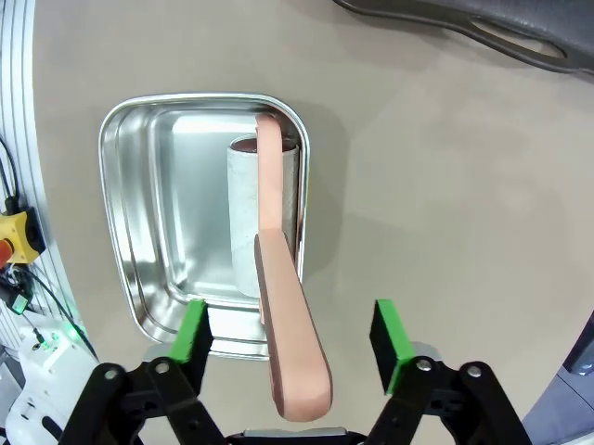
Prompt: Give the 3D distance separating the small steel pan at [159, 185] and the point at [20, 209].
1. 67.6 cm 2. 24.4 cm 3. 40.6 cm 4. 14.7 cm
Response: 3. 40.6 cm

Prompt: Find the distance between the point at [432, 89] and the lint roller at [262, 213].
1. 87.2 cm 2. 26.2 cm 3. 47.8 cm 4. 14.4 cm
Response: 4. 14.4 cm

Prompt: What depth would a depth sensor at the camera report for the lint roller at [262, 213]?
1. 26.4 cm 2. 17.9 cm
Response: 2. 17.9 cm

